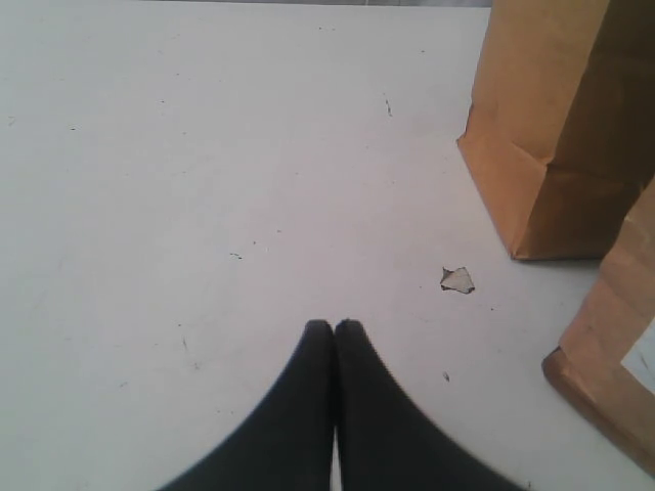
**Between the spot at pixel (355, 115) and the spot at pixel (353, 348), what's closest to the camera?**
the spot at pixel (353, 348)

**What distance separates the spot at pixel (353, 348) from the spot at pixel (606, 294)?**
16.2 cm

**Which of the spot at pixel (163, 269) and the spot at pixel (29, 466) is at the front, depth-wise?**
the spot at pixel (29, 466)

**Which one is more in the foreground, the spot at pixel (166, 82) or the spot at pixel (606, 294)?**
the spot at pixel (606, 294)

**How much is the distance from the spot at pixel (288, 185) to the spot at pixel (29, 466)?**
23.2 cm

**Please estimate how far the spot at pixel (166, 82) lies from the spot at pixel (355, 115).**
19.4 cm

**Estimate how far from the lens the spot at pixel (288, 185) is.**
38.1 cm

